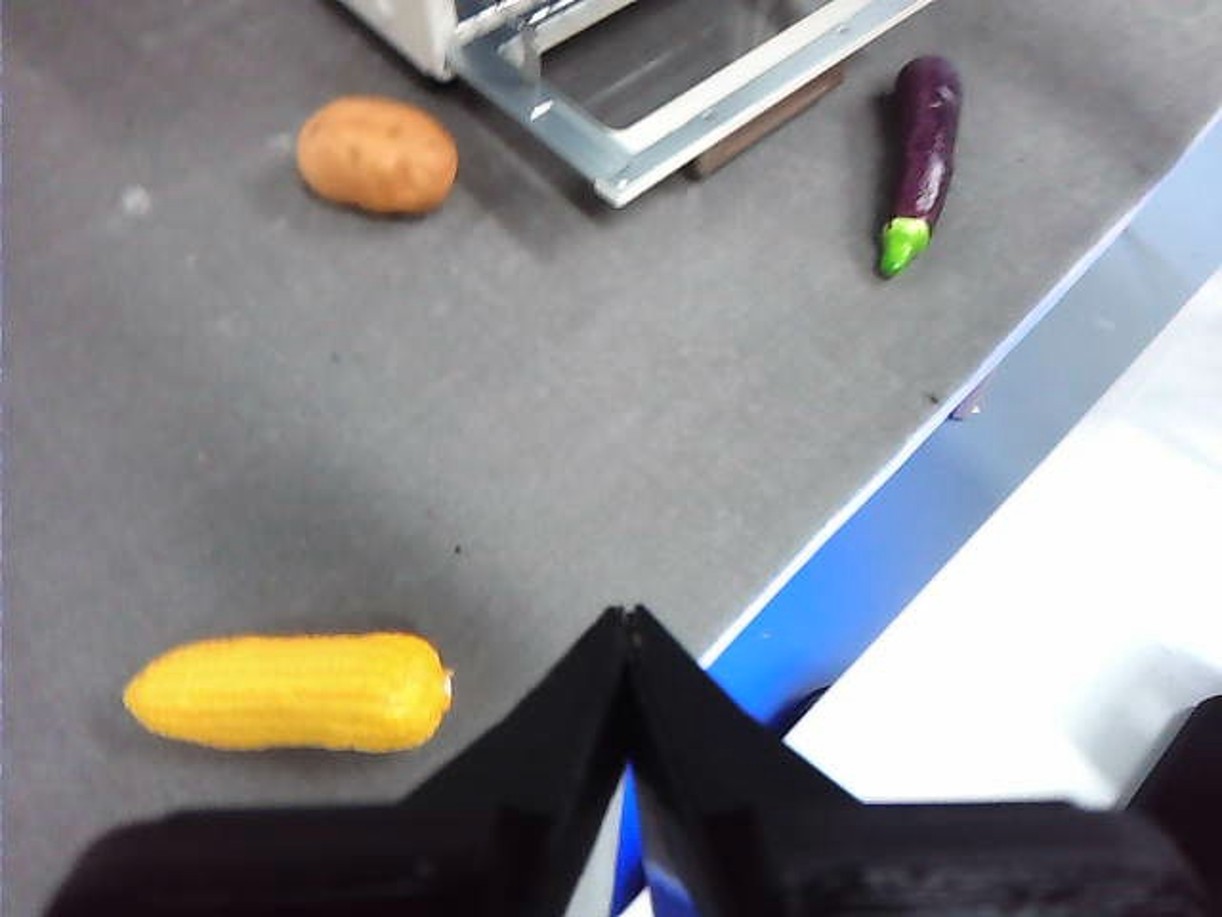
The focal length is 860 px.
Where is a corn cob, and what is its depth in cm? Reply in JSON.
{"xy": [293, 690], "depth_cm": 35.0}
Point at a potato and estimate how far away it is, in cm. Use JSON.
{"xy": [379, 155], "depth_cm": 48.0}
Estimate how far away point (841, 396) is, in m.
0.473
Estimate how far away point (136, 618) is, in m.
0.407
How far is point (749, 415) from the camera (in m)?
0.466
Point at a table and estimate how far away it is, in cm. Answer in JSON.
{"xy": [480, 365], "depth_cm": 47.6}
